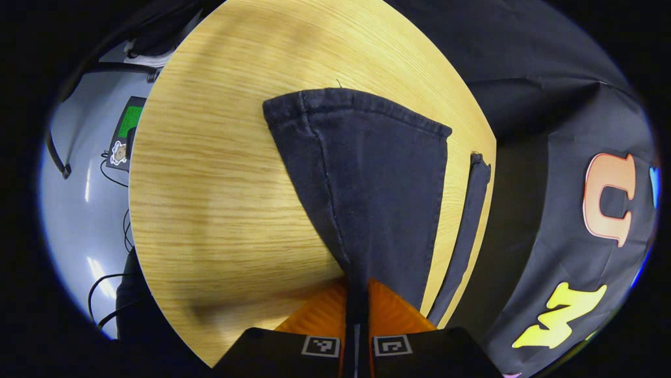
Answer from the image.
Q: How far from the stitched cuff near [360, 106] is the jeans near [372, 186], in millimeters?
A: 55 mm.
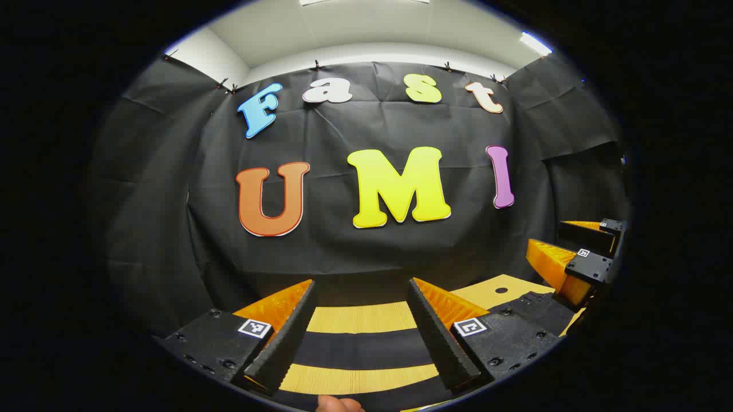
Q: How far from the spot at pixel [483, 165] is the light wooden table near [361, 317], in millimeters?
A: 742 mm.
